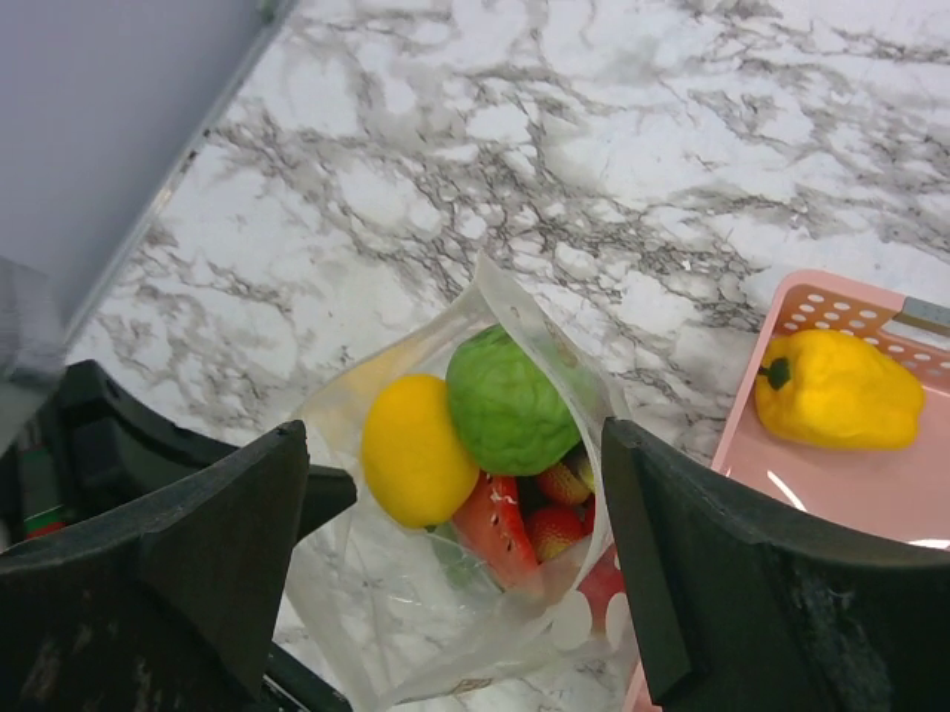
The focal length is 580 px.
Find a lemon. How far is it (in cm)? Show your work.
Location: (420, 470)
Endpoints: (387, 386), (441, 523)
Size in pixels = sqrt((441 - 387)^2 + (523 - 386)^2) = 147 px
True size ≈ 7.8 cm
Depth = focal length * true size / size in pixels = 580 * 7.8 / 147 = 30.8 cm
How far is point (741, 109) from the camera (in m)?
0.461
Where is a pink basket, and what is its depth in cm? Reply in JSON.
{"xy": [892, 496], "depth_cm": 37.3}
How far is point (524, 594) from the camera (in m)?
0.285
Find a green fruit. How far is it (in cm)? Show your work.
Location: (512, 422)
Endpoints: (458, 348), (546, 466)
Size in pixels = sqrt((546 - 458)^2 + (466 - 348)^2) = 147 px
True size ≈ 6.9 cm
Depth = focal length * true size / size in pixels = 580 * 6.9 / 147 = 27.2 cm
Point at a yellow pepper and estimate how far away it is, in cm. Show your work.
Location: (829, 392)
Endpoints: (828, 446), (852, 335)
Size in pixels = sqrt((852 - 828)^2 + (446 - 335)^2) = 114 px
True size ≈ 6.7 cm
Depth = focal length * true size / size in pixels = 580 * 6.7 / 114 = 34.1 cm
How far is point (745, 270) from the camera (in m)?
0.429
